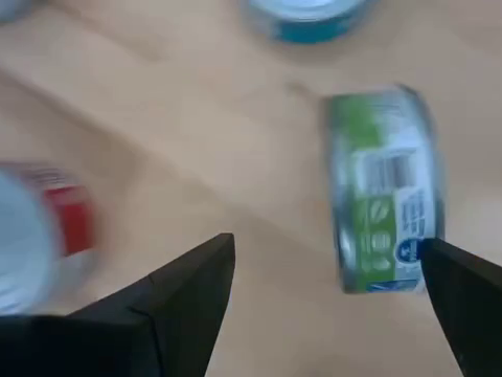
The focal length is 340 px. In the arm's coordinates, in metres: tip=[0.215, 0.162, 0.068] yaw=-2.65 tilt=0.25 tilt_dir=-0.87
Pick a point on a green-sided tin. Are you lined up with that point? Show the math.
Green-sided tin: pixel (386, 169)
Spot straight below the gripper: (333, 245)
Offset right in the picture ≈ 0.017 m
Offset up in the picture ≈ 0.026 m
Picture right, in the arm's axes = (cos(yaw), sin(yaw)) = (cos(-2.65), sin(-2.65)) = (-0.882, -0.472)
Picture up, in the arm's axes = (-sin(yaw), cos(yaw)) = (0.472, -0.882)
Move = offset right * picture right + offset up * picture up = 0.017 * (-0.882, -0.472) + 0.026 * (0.472, -0.882) = (-0.003, -0.031) m
Goal = tip + move = (0.215, 0.162) + (-0.003, -0.031) = (0.212, 0.131) m
Distance to move = sqrt((-0.003)^2 + (-0.031)^2) = 0.031 m
Lined up (within 0.02 m)? 0.031 >= 0.02, so no
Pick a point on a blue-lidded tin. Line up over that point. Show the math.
Blue-lidded tin: pixel (297, 21)
Spot straight below the gripper: (333, 245)
Offset right in the picture ≈ -0.015 m
Offset up in the picture ≈ 0.091 m
Picture right, in the arm's axes = (cos(yaw), sin(yaw)) = (cos(-2.65), sin(-2.65)) = (-0.882, -0.472)
Picture up, in the arm's axes = (-sin(yaw), cos(yaw)) = (0.472, -0.882)
Move = offset right * picture right + offset up * picture up = -0.015 * (-0.882, -0.472) + 0.091 * (0.472, -0.882) = (0.056, -0.073) m
Goal = tip + move = (0.215, 0.162) + (0.056, -0.073) = (0.271, 0.089) m
Distance to move = sqrt(0.056^2 + (-0.073)^2) = 0.092 m
Lined up before moving (within 0.02 m)? 0.092 >= 0.02, so no
